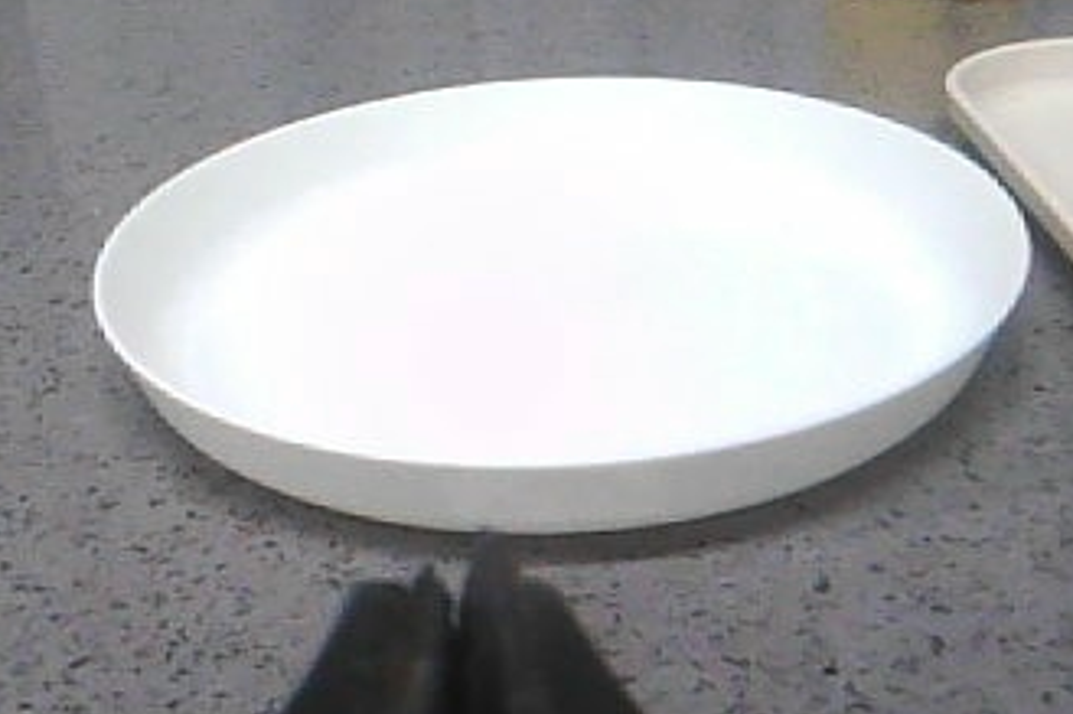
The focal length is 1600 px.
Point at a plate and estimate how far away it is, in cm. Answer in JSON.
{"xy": [536, 304], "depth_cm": 34.1}
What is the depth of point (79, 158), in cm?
45.2
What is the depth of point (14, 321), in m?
0.357
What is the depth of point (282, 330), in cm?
33.6
